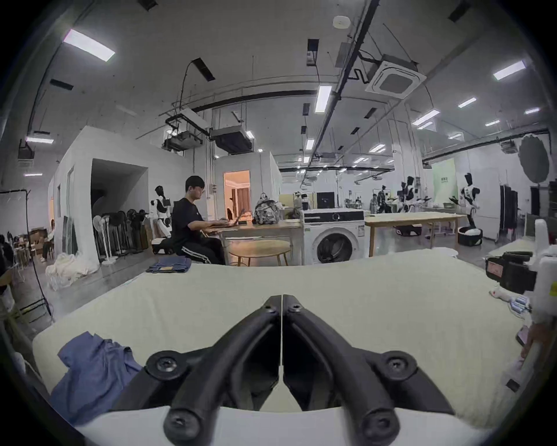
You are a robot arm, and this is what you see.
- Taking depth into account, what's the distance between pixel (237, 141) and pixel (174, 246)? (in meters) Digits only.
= 4.763
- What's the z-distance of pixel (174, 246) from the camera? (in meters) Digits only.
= 1.502
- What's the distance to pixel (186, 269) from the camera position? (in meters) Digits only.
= 0.869
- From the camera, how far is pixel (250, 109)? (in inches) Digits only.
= 230.7
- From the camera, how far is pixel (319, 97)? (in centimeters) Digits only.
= 307.0
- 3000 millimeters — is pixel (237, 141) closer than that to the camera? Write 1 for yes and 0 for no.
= 0
